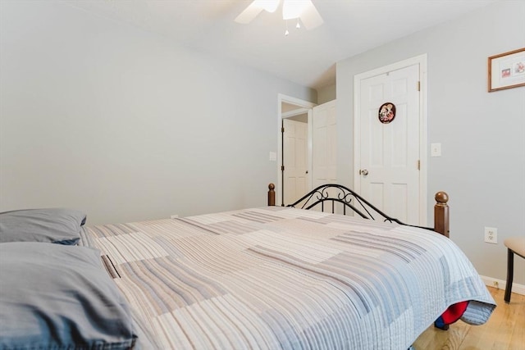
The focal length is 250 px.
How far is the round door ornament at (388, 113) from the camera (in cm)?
275.1
